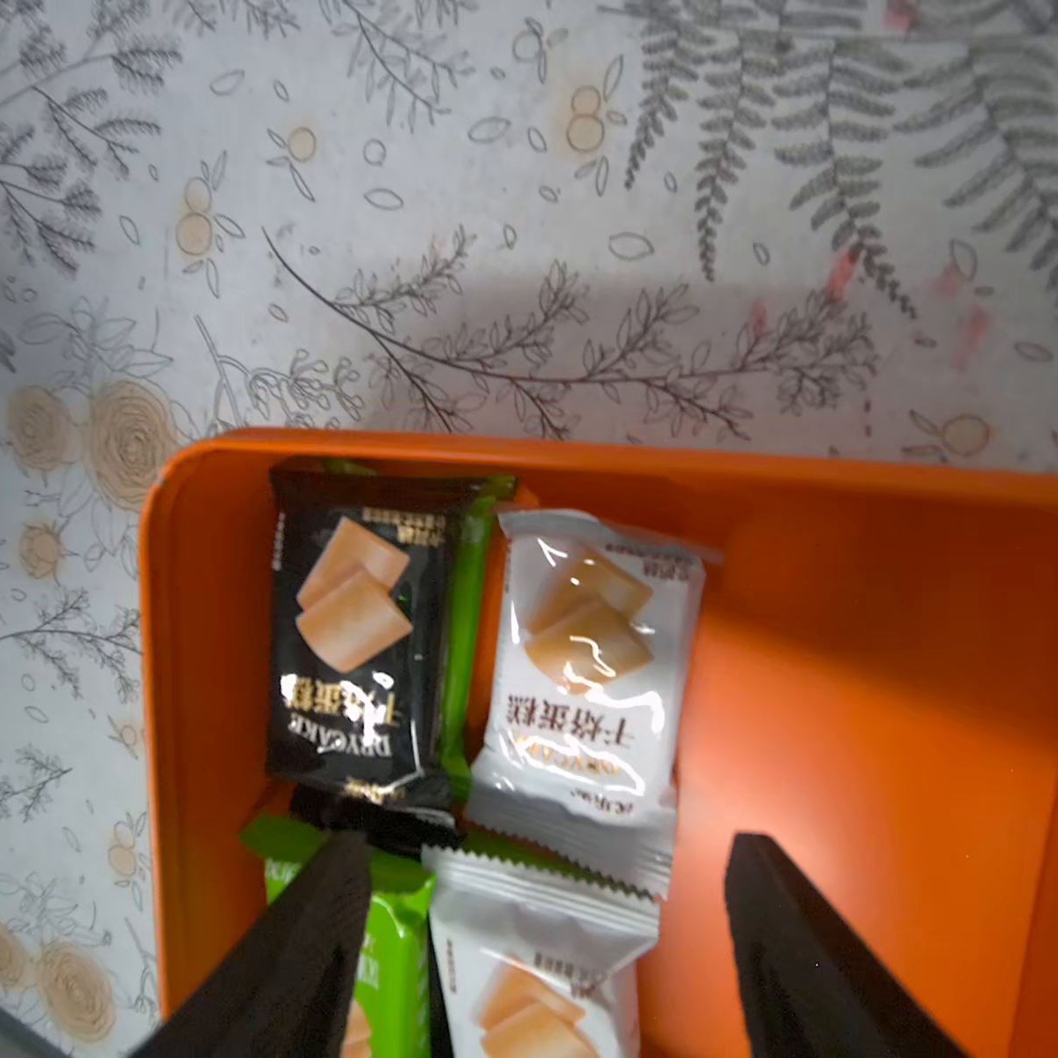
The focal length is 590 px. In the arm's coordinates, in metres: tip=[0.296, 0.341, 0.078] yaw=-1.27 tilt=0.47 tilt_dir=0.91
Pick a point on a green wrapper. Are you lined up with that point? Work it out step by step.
Green wrapper: pixel (466, 624)
Spot straight below the gripper: (602, 751)
Offset right in the picture ≈ -0.034 m
Offset up in the picture ≈ 0.024 m
Picture right, in the arm's axes = (cos(yaw), sin(yaw)) = (cos(-1.27), sin(-1.27)) = (0.296, -0.955)
Picture up, in the arm's axes = (-sin(yaw), cos(yaw)) = (0.955, 0.296)
Move = offset right × picture right + offset up × picture up = -0.034 × (0.296, -0.955) + 0.024 × (0.955, 0.296) = (0.013, 0.040) m
New position = tip + move = (0.296, 0.341) + (0.013, 0.040) = (0.309, 0.381) m
Distance to move = √(0.013² + 0.040²) = 0.042 m
Lined up (within 0.02 m)? 0.042 ≥ 0.02, so no
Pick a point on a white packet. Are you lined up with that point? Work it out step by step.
White packet: pixel (591, 659)
Spot straight below the gripper: (602, 751)
Offset right in the picture ≈ -0.002 m
Offset up in the picture ≈ 0.020 m
Picture right, in the arm's axes = (cos(yaw), sin(yaw)) = (cos(-1.27), sin(-1.27)) = (0.296, -0.955)
Picture up, in the arm's axes = (-sin(yaw), cos(yaw)) = (0.955, 0.296)
Move = offset right × picture right + offset up × picture up = -0.002 × (0.296, -0.955) + 0.020 × (0.955, 0.296) = (0.019, 0.008) m
New position = tip + move = (0.296, 0.341) + (0.019, 0.008) = (0.315, 0.349) m
Distance to move = √(0.019² + 0.008²) = 0.021 m
Lined up (within 0.02 m)? 0.021 ≥ 0.02, so no
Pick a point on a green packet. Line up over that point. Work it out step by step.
Green packet: pixel (391, 953)
Spot straight below the gripper: (602, 751)
Offset right in the picture ≈ -0.046 m
Offset up in the picture ≈ -0.046 m
Picture right, in the arm's axes = (cos(yaw), sin(yaw)) = (cos(-1.27), sin(-1.27)) = (0.296, -0.955)
Picture up, in the arm's axes = (-sin(yaw), cos(yaw)) = (0.955, 0.296)
Move = offset right × picture right + offset up × picture up = -0.046 × (0.296, -0.955) + (-0.046) × (0.955, 0.296) = (-0.058, 0.030) m
New position = tip + move = (0.296, 0.341) + (-0.058, 0.030) = (0.238, 0.371) m
Distance to move = √((-0.058)² + 0.030²) = 0.065 m
Lined up before moving (within 0.02 m)? 0.065 ≥ 0.02, so no
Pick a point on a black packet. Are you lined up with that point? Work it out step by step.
Black packet: pixel (355, 633)
Spot straight below the gripper: (602, 751)
Offset right in the picture ≈ -0.054 m
Offset up in the picture ≈ 0.024 m
Picture right, in the arm's axes = (cos(yaw), sin(yaw)) = (cos(-1.27), sin(-1.27)) = (0.296, -0.955)
Picture up, in the arm's axes = (-sin(yaw), cos(yaw)) = (0.955, 0.296)
Move = offset right × picture right + offset up × picture up = -0.054 × (0.296, -0.955) + 0.024 × (0.955, 0.296) = (0.007, 0.059) m
New position = tip + move = (0.296, 0.341) + (0.007, 0.059) = (0.303, 0.400) m
Distance to move = √(0.007² + 0.059²) = 0.059 m
Lined up (within 0.02 m)? 0.059 ≥ 0.02, so no
